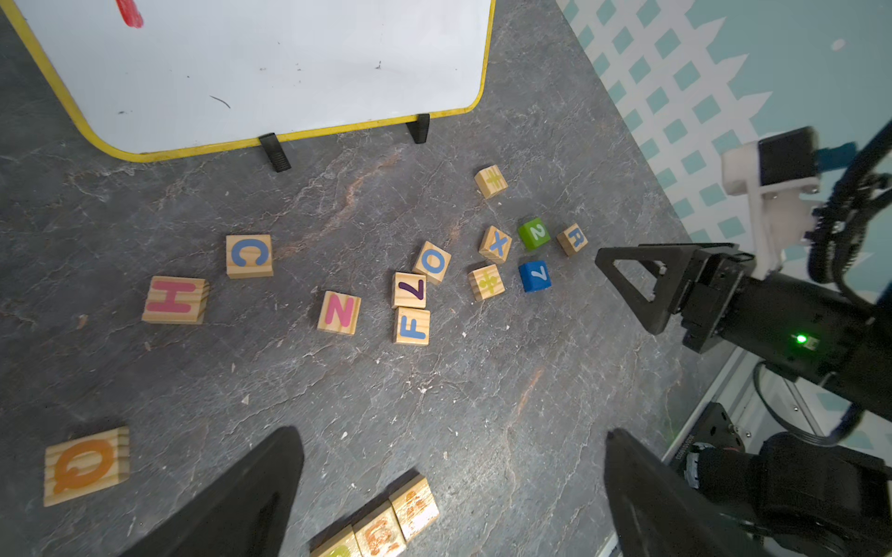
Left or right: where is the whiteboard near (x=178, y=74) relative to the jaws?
Left
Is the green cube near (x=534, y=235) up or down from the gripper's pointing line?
Down
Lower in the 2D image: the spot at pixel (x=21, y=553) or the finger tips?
The spot at pixel (x=21, y=553)
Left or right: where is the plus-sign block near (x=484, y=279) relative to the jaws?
Right
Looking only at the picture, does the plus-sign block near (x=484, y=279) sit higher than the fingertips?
Yes
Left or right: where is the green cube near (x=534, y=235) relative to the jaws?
Right
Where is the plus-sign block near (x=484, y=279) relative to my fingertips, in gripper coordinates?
Right: 0.037 m, then down: 0.068 m, then forward: 0.225 m
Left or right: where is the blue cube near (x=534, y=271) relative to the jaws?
Right
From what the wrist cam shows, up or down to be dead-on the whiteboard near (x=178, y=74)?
Up
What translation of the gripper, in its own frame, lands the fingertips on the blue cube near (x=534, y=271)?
Right: 0.097 m, then down: 0.074 m, then forward: 0.254 m
